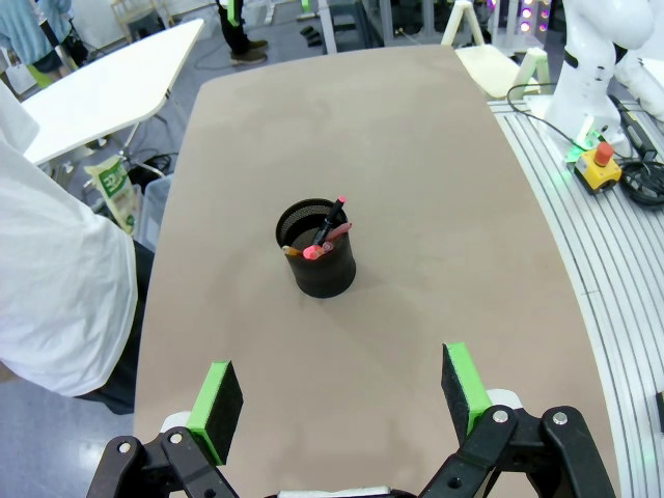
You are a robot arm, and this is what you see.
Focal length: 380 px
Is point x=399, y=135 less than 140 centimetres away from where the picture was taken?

yes

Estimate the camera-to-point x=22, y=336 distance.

42.7 centimetres

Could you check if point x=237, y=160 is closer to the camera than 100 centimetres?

yes

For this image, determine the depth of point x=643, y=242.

58.5 centimetres

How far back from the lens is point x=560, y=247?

61.2 centimetres

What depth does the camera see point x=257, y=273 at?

51.4 centimetres

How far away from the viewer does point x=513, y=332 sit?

42.1 centimetres

